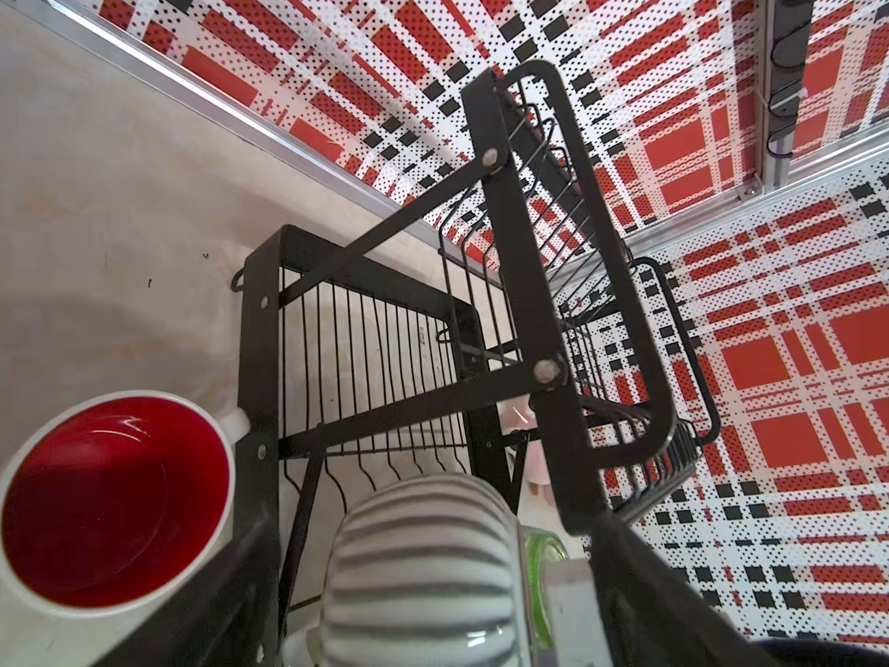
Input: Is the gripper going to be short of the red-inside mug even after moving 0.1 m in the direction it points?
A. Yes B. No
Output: B
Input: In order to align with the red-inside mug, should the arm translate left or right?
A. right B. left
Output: B
